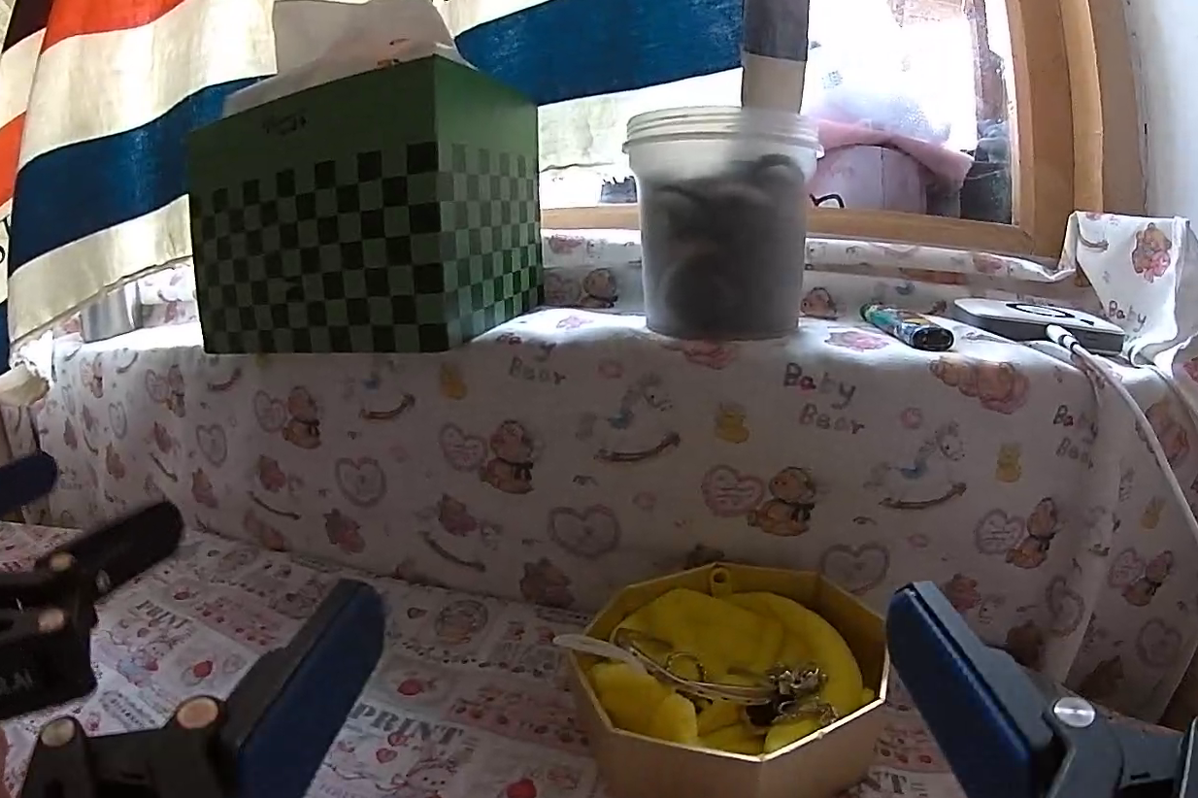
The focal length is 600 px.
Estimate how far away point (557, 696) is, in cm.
24.1
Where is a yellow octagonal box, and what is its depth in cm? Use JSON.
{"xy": [654, 776], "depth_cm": 16.9}
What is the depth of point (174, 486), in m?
0.35
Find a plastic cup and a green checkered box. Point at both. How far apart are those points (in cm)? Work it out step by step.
Plastic cup: pixel (719, 176), depth ≈ 24.5 cm
Green checkered box: pixel (369, 211), depth ≈ 23.6 cm
Offset across the image ≈ 15.6 cm
Depth offset = 24.5 - 23.6 = 0.9 cm
Total distance = √(offset across the image² + depth offset²) = √(15.6² + 0.9²) = 15.6 cm
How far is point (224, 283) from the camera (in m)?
0.26
